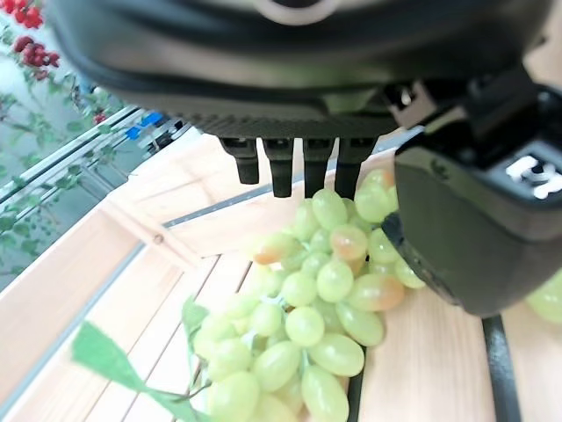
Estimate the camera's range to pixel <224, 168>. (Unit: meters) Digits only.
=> 0.233
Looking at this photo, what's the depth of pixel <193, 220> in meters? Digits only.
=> 0.300
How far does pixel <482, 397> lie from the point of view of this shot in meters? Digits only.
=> 0.103
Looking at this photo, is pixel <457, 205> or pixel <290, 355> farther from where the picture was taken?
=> pixel <290, 355>
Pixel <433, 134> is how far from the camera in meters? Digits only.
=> 0.060
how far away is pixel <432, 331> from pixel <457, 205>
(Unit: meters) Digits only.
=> 0.095
